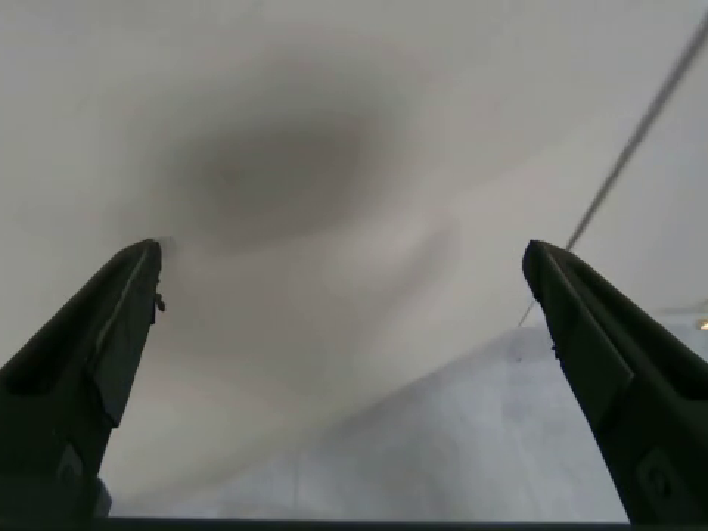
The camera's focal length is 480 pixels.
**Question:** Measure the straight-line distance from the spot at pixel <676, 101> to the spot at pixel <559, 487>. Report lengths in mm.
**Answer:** It comes to 511mm.

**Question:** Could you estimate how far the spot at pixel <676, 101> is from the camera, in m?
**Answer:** 0.249m.

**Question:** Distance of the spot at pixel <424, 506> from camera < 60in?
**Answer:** Yep

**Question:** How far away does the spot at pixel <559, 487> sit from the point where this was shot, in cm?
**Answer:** The depth is 61.0cm.

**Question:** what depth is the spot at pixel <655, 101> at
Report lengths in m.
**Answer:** About 0.248m from the camera.

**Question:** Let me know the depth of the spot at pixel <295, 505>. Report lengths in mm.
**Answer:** Roughly 653mm.

